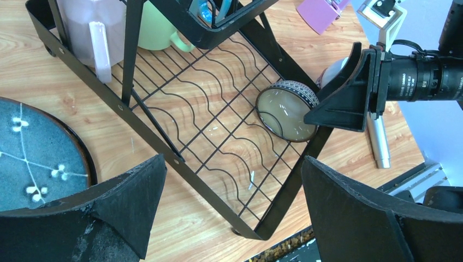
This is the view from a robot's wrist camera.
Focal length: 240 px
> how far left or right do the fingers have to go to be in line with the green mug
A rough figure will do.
Maybe 112 mm to the left.
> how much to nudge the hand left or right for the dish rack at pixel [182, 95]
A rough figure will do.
Roughly 87 mm to the left.
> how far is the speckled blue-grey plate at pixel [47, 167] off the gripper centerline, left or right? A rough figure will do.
Estimate: 199 mm to the left.
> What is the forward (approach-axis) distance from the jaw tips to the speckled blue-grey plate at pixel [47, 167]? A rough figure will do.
Roughly 46 mm ahead of the tips.
